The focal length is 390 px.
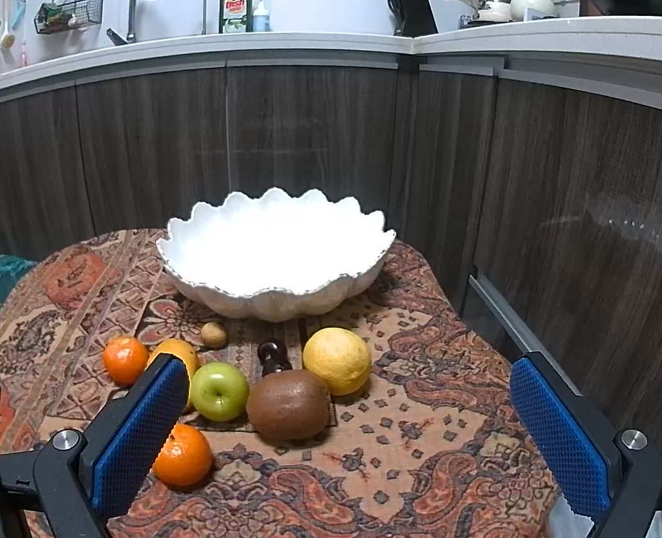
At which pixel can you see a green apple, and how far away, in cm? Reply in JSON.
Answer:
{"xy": [219, 390], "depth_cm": 28.1}

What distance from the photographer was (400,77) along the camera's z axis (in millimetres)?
828

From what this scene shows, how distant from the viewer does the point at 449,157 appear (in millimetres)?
678

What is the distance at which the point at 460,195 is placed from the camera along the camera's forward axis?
0.65m

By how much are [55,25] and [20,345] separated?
1.38 metres

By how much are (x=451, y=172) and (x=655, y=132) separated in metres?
0.46

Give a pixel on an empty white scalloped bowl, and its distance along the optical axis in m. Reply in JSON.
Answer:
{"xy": [273, 293], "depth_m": 0.347}

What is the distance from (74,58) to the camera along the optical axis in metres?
0.68

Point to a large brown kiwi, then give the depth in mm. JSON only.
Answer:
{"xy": [287, 404], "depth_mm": 264}

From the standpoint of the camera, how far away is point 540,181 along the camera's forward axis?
0.43m

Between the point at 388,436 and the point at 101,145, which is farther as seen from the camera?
the point at 101,145

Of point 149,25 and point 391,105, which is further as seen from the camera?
point 149,25

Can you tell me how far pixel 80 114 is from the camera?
0.77m

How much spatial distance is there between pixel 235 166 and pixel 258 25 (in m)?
0.63

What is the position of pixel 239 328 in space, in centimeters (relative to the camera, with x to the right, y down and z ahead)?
(-9.7, 6.3, 40.6)

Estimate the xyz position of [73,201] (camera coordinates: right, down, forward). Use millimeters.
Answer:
(-696, -167, 878)

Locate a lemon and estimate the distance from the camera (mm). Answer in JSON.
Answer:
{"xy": [337, 360], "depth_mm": 302}

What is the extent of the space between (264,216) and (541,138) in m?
0.40

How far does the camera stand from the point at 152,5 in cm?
107.0

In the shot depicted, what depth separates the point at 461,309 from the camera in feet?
2.23

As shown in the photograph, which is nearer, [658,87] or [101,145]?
[658,87]
